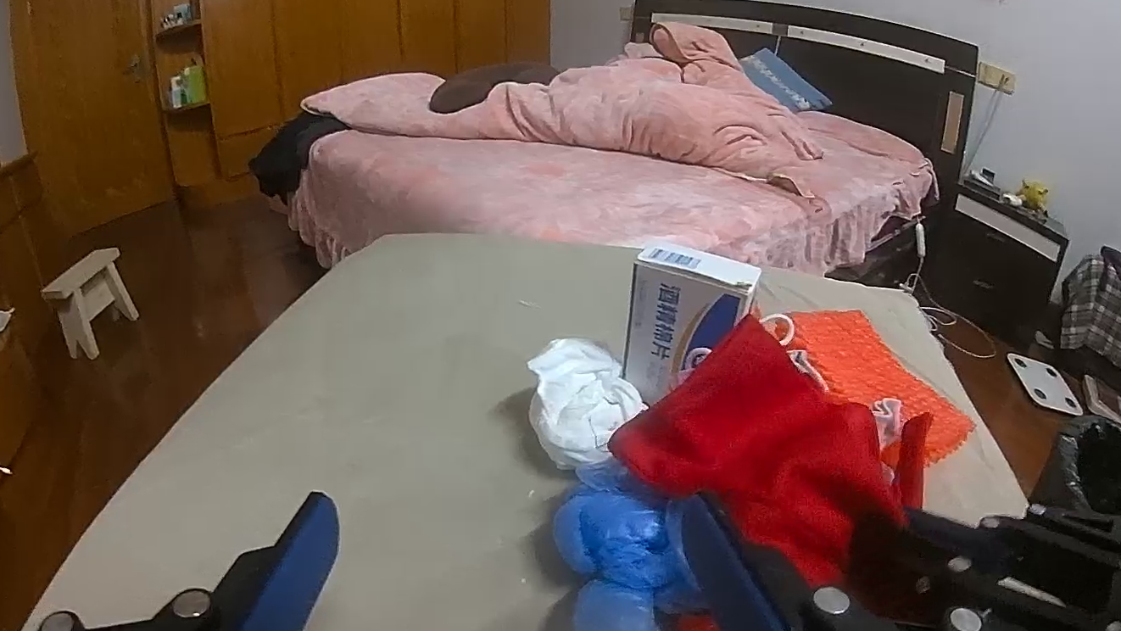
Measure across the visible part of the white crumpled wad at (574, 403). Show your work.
Physical size ≈ 5.3 cm
Edges: (534, 430), (622, 373)
Apparent size = √((622 − 534)² + (430 − 373)²) = 105 px
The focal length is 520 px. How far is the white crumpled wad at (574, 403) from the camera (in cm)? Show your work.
Depth = focal length × physical size / apparent size = 520 × 5.3 / 105 = 26.2 cm
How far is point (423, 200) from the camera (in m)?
0.87
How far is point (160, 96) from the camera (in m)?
2.24
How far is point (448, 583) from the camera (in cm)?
20.8
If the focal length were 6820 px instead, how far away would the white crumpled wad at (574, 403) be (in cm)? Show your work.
Depth = focal length × physical size / apparent size = 6820 × 5.3 / 105 = 344.2 cm
